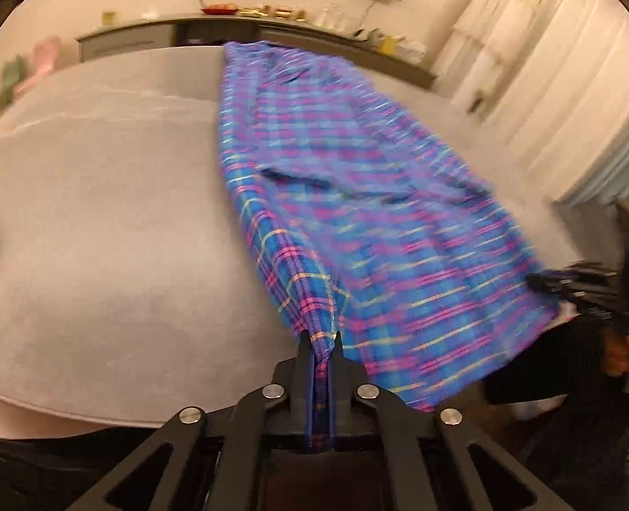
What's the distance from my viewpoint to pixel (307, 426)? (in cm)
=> 6.4
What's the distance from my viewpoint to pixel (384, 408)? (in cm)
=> 6.9
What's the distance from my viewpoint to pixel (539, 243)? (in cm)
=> 33.4
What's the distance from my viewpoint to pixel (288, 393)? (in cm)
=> 7.7
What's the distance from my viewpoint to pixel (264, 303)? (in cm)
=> 14.6
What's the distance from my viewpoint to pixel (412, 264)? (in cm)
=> 18.5
